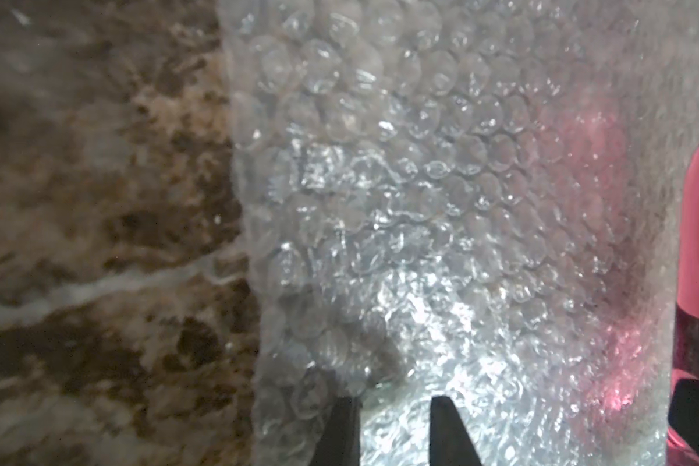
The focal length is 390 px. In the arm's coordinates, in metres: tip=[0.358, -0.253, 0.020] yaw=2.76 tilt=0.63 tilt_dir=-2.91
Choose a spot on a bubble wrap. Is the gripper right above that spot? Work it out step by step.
Bubble wrap: at (481, 12)
Where the gripper would land: (377, 400)
Offset right in the image ≈ 0.030 m
Offset up in the image ≈ 0.095 m
Image right, in the arm's axes = (cos(yaw), sin(yaw)) = (cos(2.76), sin(2.76)) = (-0.928, 0.372)
Image up, in the arm's axes = (-sin(yaw), cos(yaw)) = (-0.372, -0.928)
Move = offset right × image right + offset up × image up = 0.030 × (-0.928, 0.372) + 0.095 × (-0.372, -0.928) = (-0.063, -0.077) m
New position = tip + move = (0.358, -0.253) + (-0.063, -0.077) = (0.295, -0.330) m
Distance to move = √((-0.063)² + (-0.077)²) = 0.099 m
Lined up (within 0.02 m)? 0.099 ≥ 0.02, so no
